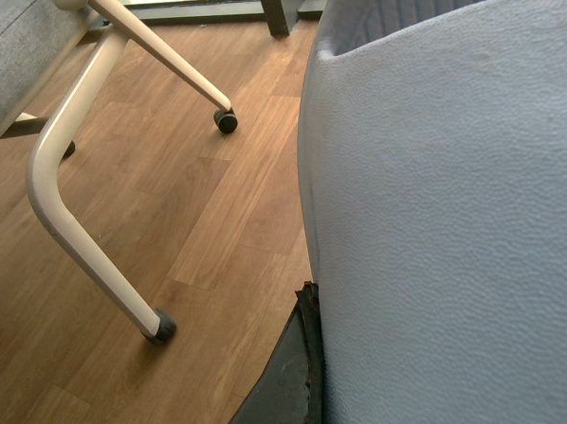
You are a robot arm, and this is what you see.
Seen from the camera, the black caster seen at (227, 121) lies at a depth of 94.0 centimeters.
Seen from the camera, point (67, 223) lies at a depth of 49.4 centimeters.
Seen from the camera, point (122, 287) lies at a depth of 59.0 centimeters.
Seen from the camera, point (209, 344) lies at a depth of 63.4 centimeters.
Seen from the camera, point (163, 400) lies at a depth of 60.1 centimeters.
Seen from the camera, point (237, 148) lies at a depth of 89.8 centimeters.
